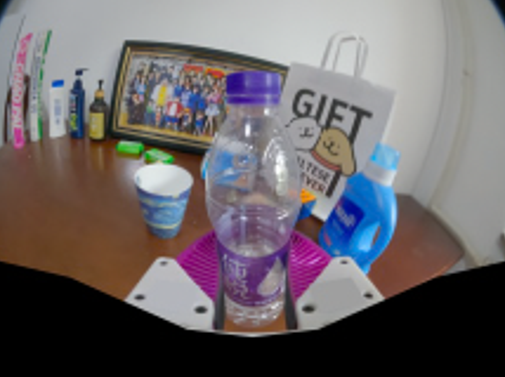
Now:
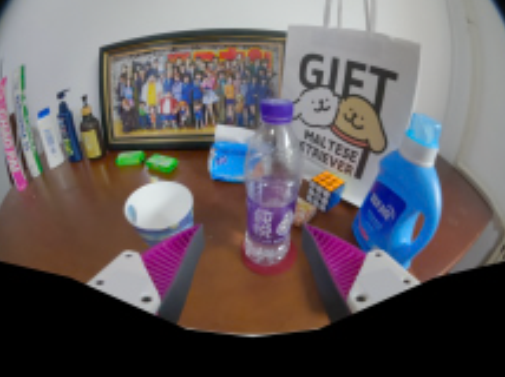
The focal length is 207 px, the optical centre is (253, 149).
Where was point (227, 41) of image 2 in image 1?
[237, 65]
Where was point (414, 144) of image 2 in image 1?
[375, 166]
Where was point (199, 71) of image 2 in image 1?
[208, 86]
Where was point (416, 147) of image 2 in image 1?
[377, 168]
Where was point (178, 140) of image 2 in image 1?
[176, 141]
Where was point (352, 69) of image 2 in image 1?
[336, 106]
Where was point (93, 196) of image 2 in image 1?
[91, 171]
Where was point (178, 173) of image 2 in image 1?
hidden
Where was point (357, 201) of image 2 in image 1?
[324, 215]
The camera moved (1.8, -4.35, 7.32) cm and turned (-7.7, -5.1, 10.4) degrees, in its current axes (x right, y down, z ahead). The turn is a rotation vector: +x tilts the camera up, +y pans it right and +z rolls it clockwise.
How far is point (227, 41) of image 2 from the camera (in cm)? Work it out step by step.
Match in image 1: (237, 65)
Lens distortion: too large to triangulate
Depth ≈ 51.4 cm
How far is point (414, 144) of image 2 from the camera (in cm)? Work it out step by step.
Match in image 1: (375, 166)
Lens distortion: too large to triangulate
Depth ≈ 20.2 cm
